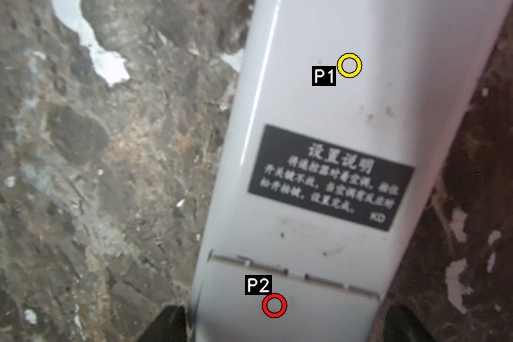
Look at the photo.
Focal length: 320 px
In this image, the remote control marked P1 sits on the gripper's right.
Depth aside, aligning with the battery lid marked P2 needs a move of 0.1 centimetres left and 1.1 centimetres up.
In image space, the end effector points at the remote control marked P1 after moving up.
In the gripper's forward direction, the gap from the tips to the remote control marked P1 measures 0.8 centimetres.
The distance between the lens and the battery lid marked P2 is 8.7 centimetres.
